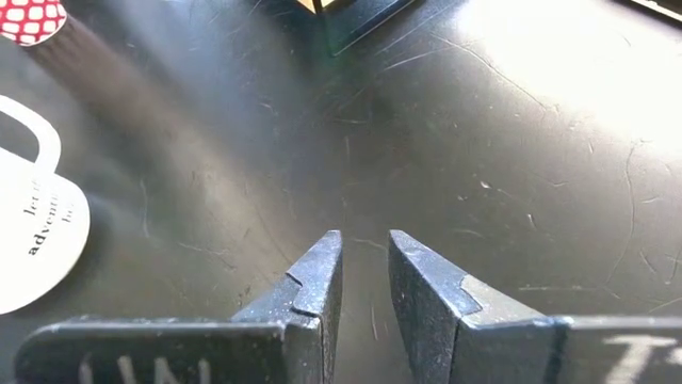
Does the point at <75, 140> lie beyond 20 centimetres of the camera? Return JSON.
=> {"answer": true}
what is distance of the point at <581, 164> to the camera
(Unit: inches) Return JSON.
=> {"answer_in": 8}
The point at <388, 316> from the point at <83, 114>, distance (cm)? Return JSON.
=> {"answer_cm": 32}
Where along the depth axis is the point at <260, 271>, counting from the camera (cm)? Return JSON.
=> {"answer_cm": 22}
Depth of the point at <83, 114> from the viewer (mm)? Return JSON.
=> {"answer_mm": 316}
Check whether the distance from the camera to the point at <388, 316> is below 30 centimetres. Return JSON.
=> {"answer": true}
